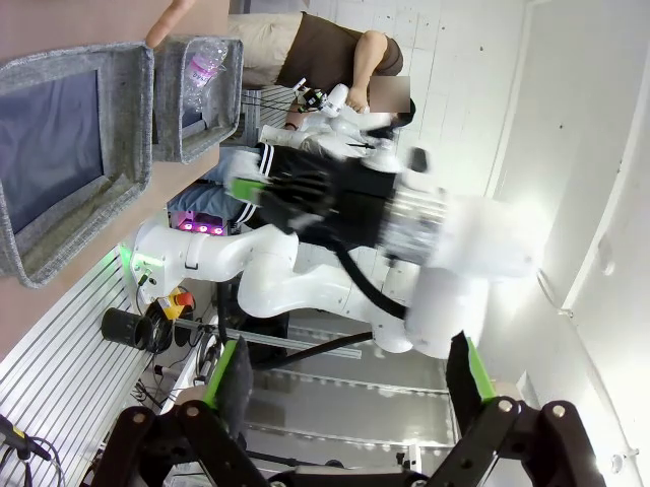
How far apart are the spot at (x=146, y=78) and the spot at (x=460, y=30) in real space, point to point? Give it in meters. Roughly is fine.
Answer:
3.08
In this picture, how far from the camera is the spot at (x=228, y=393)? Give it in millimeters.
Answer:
111
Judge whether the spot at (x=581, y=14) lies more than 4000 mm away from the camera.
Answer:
No.
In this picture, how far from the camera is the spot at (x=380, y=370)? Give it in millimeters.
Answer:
3404
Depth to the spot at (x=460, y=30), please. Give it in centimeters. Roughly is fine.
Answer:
263
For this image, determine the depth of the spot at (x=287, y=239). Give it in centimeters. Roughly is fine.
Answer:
88
